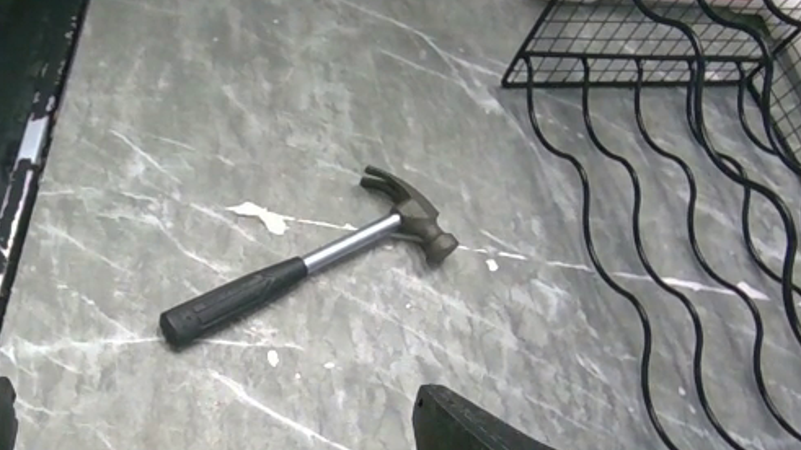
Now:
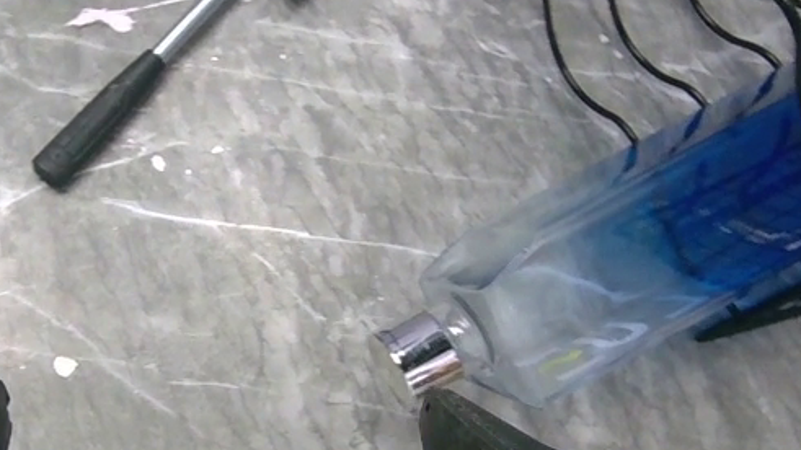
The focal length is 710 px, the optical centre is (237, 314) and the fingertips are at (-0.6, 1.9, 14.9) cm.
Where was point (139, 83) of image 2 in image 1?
[279, 282]
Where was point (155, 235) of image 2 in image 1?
[250, 423]
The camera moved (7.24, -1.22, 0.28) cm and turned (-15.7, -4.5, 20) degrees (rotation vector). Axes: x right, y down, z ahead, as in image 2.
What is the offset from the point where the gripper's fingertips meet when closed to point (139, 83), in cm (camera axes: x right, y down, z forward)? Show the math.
Same point in image 1: (279, 282)
Lens distortion: small
Without the rotation = (279, 282) rotated by (15.7, 4.5, -20) degrees = (289, 59)
Parallax in x = 289 − 139 = 150 px
Pixels from centre = 289 − 237 = 52 px
Depth = (focal length × move right − pixels from centre × move ahead) / parallax = (710 × 7.24 − 52 × 0.28) / 150 = (5140.4 − 14.56) / 150 = 5125.84 / 150 = 34.2 cm
Right of the camera = (x − centre x) × depth / focal length = (139 − 237) × 34.2 / 710 = -4.7 cm
Down from the camera = (y − centre y) × depth / focal length = (83 − 314) × 34.2 / 710 = -11.1 cm
Offset = (right, down, depth) − fingertips = (-4.7, -11.1, 34.2) − (-0.6, 1.9, 14.9) = (-4.1, -13.0, 19.3) cm
If I closed now, would that point be between the fingertips? no
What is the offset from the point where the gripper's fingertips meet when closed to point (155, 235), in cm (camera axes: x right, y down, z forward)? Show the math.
Same point in image 1: (250, 423)
Lens distortion: small
Without the rotation = (250, 423) rotated by (15.7, 4.5, -20) degrees = (308, 210)
Parallax in x = 308 − 155 = 153 px
Pixels from centre = 308 − 237 = 71 px
Depth = (focal length × move right − pixels from centre × move ahead) / parallax = (710 × 7.24 − 71 × 0.28) / 153 = (5140.4 − 19.88) / 153 = 5120.52 / 153 = 33.5 cm
Right of the camera = (x − centre x) × depth / focal length = (155 − 237) × 33.5 / 710 = -3.9 cm
Down from the camera = (y − centre y) × depth / focal length = (235 − 314) × 33.5 / 710 = -3.7 cm
Offset = (right, down, depth) − fingertips = (-3.9, -3.7, 33.5) − (-0.6, 1.9, 14.9) = (-3.3, -5.6, 18.6) cm
If I closed now, would that point be between the fingertips? no
